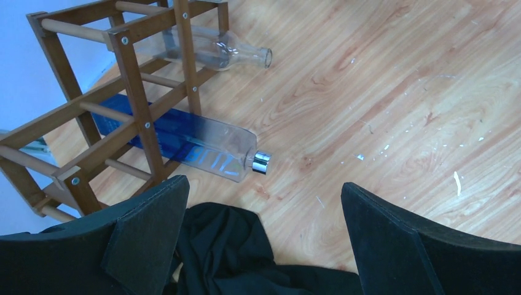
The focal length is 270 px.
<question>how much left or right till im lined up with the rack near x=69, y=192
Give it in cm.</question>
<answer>left by 19.3 cm</answer>
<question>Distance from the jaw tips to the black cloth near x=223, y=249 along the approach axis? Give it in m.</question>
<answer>0.056 m</answer>
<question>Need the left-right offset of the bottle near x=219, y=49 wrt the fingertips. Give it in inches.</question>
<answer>left by 2.9 in</answer>
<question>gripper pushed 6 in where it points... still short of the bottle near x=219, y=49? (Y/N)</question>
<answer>Y</answer>
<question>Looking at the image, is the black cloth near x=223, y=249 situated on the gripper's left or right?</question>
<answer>left</answer>
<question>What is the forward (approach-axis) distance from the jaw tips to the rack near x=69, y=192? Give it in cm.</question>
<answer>4.9 cm</answer>
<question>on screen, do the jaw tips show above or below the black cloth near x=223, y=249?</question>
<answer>above</answer>
